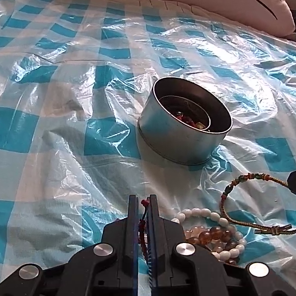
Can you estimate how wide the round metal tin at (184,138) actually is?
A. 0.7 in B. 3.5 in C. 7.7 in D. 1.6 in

B. 3.5 in

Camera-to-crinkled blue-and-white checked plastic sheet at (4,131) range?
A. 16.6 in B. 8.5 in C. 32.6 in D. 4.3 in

B. 8.5 in

